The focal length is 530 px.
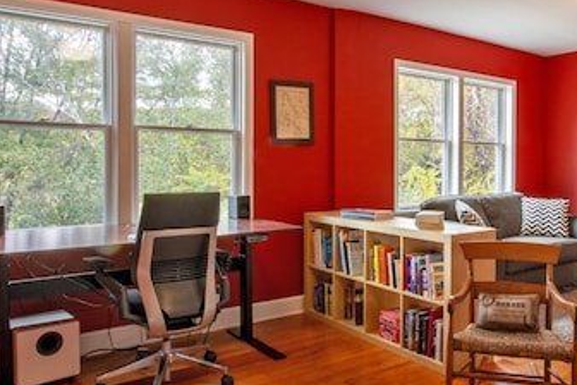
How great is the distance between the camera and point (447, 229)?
3.09 m

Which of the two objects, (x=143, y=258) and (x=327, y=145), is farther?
(x=327, y=145)

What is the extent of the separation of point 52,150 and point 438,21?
3.31 metres

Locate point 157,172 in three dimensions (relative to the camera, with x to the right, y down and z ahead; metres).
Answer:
(-0.87, -0.13, 3.75)

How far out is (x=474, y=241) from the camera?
2.84 m

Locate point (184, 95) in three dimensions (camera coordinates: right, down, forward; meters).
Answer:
(-0.70, -0.68, 3.83)

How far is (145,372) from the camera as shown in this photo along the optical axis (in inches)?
126

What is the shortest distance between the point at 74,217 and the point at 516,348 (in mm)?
2708

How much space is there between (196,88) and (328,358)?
6.78 ft

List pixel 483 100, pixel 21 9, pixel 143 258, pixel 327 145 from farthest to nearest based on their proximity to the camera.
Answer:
pixel 483 100, pixel 327 145, pixel 21 9, pixel 143 258

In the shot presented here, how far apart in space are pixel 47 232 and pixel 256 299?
156 centimetres

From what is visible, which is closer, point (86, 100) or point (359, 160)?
point (86, 100)

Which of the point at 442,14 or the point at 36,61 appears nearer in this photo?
the point at 36,61

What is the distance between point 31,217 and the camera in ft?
11.1

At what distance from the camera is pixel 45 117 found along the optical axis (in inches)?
135

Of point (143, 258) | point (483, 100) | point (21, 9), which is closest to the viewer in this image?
point (143, 258)

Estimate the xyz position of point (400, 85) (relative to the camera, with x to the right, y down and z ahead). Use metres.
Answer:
(1.06, -1.00, 4.85)

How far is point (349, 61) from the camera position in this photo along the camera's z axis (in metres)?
4.42

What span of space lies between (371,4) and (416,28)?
2.58 feet

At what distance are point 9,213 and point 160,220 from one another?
1.20m

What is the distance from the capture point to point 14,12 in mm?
3292

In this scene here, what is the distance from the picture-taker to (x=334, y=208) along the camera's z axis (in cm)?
440

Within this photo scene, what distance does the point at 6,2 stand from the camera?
322cm
